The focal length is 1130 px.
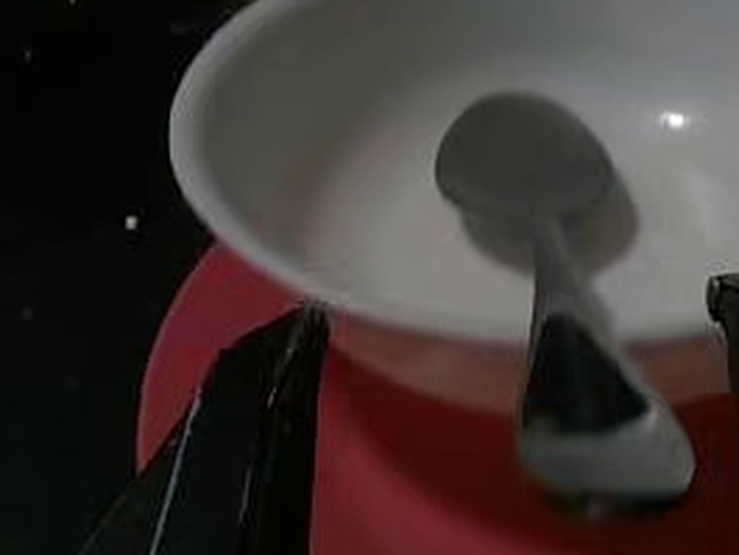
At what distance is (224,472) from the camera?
0.083 meters

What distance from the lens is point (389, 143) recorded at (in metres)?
0.262

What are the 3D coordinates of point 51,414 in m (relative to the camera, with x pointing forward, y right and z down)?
(0.230, -0.062, 0.026)

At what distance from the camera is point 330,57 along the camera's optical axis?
25.5 cm

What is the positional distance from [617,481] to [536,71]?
0.575 ft

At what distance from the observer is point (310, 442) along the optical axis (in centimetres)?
9.6

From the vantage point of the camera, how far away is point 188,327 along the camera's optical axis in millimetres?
229

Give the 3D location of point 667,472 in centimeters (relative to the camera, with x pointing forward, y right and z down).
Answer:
(11.2, 3.0, 1.9)

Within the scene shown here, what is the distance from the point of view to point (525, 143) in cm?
25.3

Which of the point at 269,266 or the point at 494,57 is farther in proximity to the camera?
the point at 494,57

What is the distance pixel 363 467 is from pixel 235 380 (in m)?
0.111

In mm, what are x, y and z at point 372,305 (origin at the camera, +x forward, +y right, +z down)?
(170, 1, 4)

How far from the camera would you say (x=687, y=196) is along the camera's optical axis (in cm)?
24.8

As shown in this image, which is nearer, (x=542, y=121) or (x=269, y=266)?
(x=269, y=266)

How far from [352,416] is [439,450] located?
18 millimetres

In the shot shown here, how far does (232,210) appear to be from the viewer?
0.203 metres

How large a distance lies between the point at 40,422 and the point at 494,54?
134 mm

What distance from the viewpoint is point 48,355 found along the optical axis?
24.3 centimetres

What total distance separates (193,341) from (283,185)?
1.47 inches

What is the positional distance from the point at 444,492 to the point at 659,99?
0.119m
